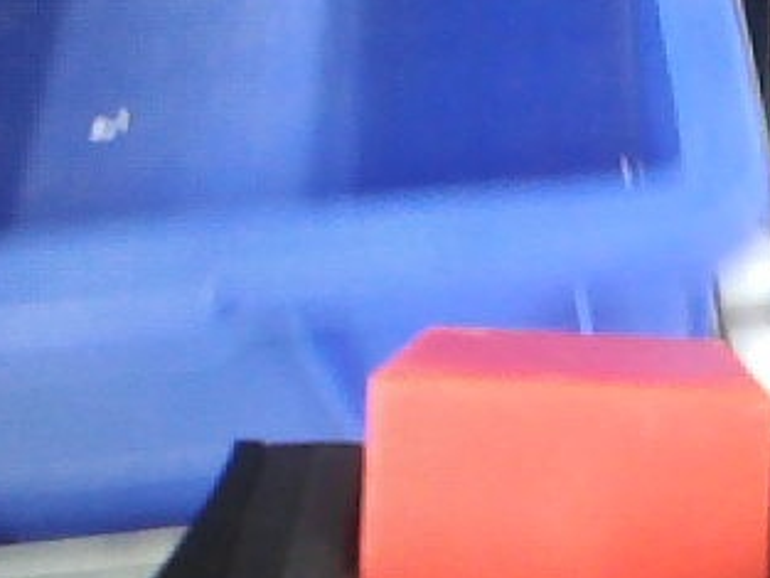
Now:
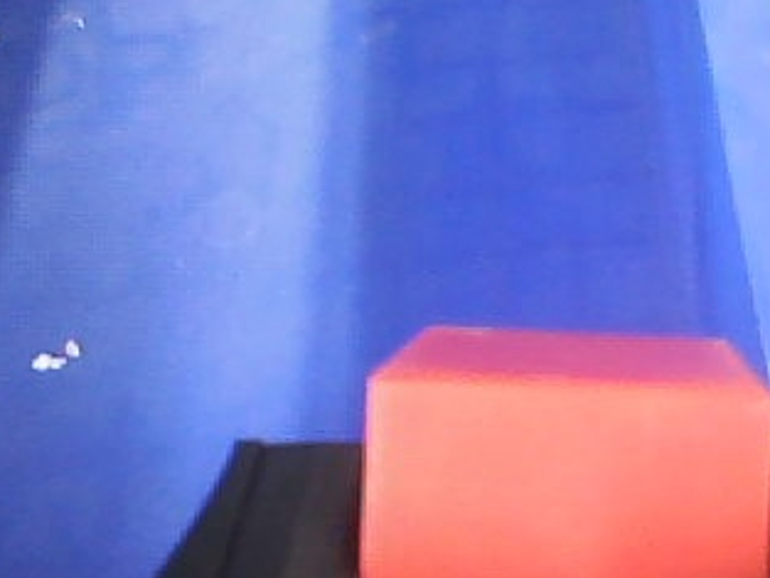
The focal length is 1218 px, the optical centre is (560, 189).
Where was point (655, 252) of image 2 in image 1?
[608, 42]
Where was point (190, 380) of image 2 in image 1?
[220, 142]
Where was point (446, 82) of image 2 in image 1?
out of view
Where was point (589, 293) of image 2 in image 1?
[552, 74]
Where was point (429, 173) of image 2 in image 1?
out of view
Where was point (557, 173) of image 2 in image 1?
out of view
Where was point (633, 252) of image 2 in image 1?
[590, 42]
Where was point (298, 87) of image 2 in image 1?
out of view
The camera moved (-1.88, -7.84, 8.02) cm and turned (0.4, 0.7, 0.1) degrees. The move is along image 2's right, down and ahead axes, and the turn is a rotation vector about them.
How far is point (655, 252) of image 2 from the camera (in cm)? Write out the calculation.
Same point in image 1: (608, 42)
Lens distortion: small
Corrected for the turn = (608, 42) rotated by (-0.4, -0.7, -0.1) degrees = (593, 51)
Parallax in y = 51 - 252 = -201 px
Pixels from centre = 51 - 189 = -138 px
Depth = (focal length * move down - pixels from centre * move ahead) / parallax = (1218 * (-7.84) - (-138) * 8.02) / (-201) = (-9549.12 - (-1106.76)) / (-201) = -8442.36 / (-201) = 42.0 cm
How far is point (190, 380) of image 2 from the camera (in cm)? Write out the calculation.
Same point in image 1: (220, 142)
Lens distortion: small
Corrected for the turn = (220, 142) rotated by (-0.4, -0.7, -0.1) degrees = (204, 151)
Parallax in y = 151 - 380 = -229 px
Pixels from centre = 151 - 189 = -38 px
Depth = (focal length * move down - pixels from centre * move ahead) / parallax = (1218 * (-7.84) - (-38) * 8.02) / (-229) = (-9549.12 - (-304.76)) / (-229) = -9244.36 / (-229) = 40.4 cm
